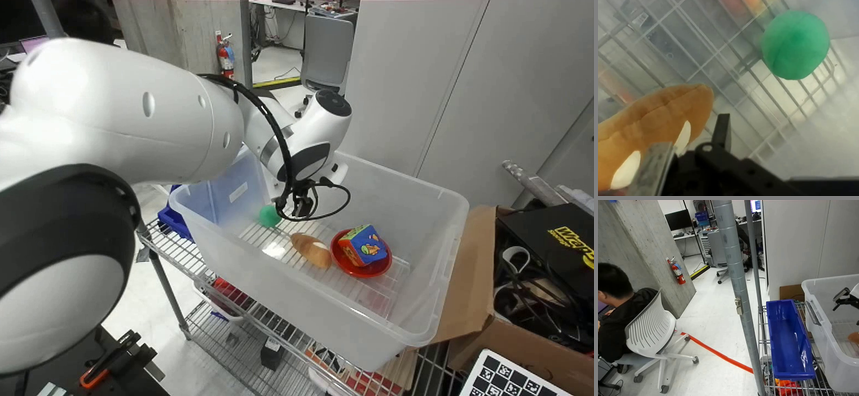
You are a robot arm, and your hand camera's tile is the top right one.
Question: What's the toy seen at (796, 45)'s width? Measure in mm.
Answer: 65 millimeters

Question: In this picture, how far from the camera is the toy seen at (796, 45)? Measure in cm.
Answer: 22.6 centimeters

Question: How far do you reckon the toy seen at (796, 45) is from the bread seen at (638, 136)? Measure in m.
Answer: 0.158 meters

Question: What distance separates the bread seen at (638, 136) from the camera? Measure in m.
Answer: 0.215 meters

